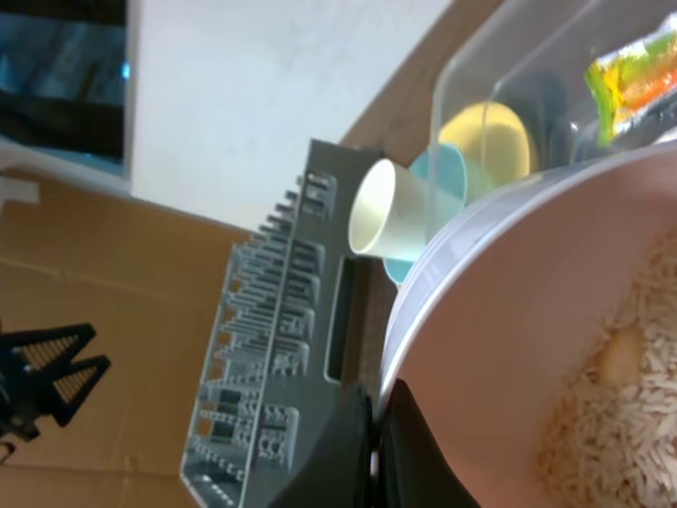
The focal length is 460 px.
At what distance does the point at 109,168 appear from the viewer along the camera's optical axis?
1121 mm

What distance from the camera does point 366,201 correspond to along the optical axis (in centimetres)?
37.7

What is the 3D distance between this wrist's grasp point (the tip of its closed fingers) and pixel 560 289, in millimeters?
63

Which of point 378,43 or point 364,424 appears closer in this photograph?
point 364,424

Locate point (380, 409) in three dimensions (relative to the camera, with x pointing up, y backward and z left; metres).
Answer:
(-0.028, -0.083, -0.008)

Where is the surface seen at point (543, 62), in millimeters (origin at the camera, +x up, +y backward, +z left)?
(109, -252, -117)

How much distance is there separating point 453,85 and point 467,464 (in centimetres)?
21.6

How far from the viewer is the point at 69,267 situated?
1.05 meters

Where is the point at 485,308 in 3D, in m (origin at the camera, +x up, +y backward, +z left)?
(-0.014, -0.115, -0.038)

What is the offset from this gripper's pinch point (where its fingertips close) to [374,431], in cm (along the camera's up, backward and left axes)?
(0.4, 1.6, 0.0)

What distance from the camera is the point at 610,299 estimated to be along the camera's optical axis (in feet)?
0.39

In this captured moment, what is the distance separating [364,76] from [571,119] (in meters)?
0.45

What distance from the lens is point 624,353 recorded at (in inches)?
4.68

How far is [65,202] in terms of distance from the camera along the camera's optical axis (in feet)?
3.55

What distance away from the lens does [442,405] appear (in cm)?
11.7

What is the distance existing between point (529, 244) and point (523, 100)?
202 mm

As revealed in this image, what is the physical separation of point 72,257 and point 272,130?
22.46 inches

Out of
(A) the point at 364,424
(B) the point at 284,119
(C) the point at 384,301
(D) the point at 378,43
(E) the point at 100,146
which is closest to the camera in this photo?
(A) the point at 364,424

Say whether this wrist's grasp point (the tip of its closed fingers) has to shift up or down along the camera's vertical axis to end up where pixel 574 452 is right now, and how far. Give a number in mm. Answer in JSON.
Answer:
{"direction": "down", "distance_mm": 21}

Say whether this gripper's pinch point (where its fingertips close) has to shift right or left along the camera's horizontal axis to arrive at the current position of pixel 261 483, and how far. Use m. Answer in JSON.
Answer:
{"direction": "left", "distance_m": 0.082}

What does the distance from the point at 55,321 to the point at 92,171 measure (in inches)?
13.63

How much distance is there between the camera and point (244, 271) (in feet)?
2.60

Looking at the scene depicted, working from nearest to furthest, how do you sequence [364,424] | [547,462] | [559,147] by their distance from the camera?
[364,424]
[547,462]
[559,147]

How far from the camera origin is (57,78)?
941 mm

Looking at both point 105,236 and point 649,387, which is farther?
point 105,236

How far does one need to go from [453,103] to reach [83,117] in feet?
3.26

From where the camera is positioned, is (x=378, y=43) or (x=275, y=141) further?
(x=275, y=141)
